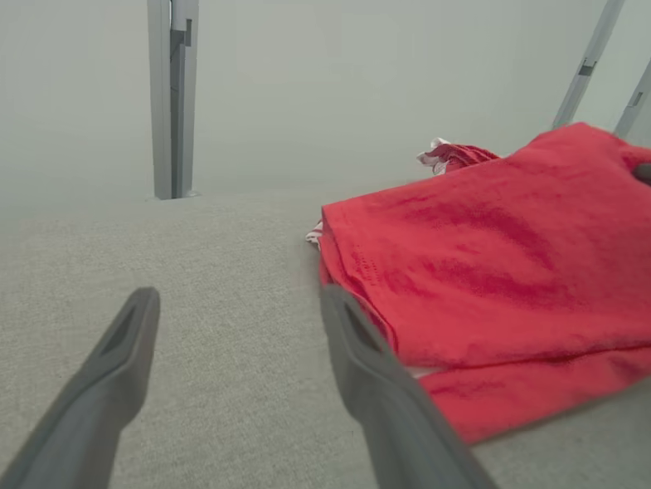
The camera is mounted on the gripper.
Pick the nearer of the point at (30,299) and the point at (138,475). the point at (138,475)
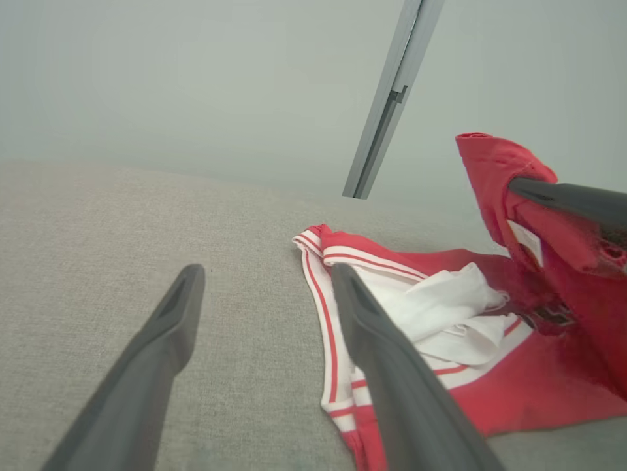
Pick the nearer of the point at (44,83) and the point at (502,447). the point at (502,447)
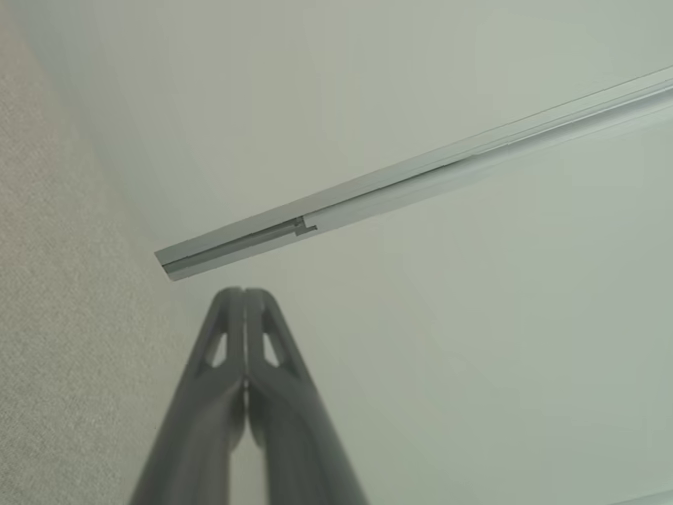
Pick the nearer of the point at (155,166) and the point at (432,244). the point at (155,166)
